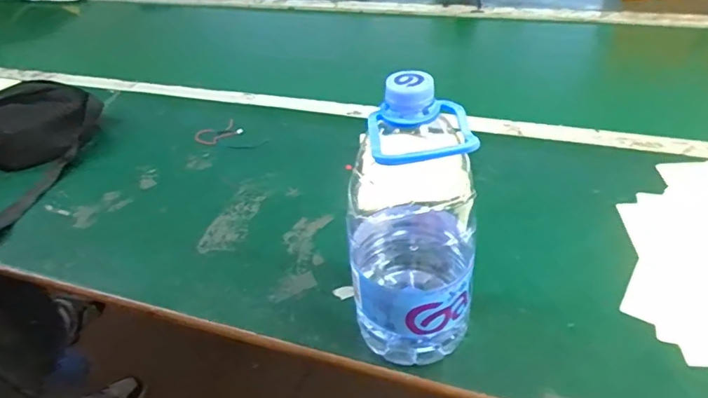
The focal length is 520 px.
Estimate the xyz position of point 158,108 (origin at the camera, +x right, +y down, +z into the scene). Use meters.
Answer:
(-0.324, -0.150, 0.869)

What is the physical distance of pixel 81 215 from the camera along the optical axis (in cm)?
67.1

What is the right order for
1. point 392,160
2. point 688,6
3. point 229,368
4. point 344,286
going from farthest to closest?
point 229,368 → point 688,6 → point 344,286 → point 392,160

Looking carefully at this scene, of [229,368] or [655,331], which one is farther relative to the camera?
[229,368]

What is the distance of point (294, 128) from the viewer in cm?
78.9

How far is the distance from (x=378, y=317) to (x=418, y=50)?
994mm

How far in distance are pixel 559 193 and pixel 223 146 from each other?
46.7 centimetres

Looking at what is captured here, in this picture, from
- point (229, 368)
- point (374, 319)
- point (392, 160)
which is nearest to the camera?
point (392, 160)

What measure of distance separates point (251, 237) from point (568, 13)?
0.82 meters

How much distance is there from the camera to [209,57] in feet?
5.12

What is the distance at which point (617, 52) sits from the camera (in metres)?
1.14

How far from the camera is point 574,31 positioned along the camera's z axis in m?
1.16

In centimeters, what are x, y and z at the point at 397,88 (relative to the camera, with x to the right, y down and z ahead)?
(2.9, -7.2, 34.2)

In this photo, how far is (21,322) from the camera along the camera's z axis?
89.0 cm

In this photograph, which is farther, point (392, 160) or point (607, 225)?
point (607, 225)

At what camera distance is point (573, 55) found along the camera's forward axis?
1183 millimetres

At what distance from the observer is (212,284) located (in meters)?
0.56

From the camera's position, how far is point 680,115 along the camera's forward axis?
115.6cm

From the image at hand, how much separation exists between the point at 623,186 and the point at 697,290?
17.0 cm

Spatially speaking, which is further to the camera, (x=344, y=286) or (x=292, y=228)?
(x=292, y=228)

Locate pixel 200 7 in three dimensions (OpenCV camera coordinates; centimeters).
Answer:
(-39.1, -48.7, 133.0)

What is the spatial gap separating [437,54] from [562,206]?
769mm

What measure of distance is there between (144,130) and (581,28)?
0.93 m
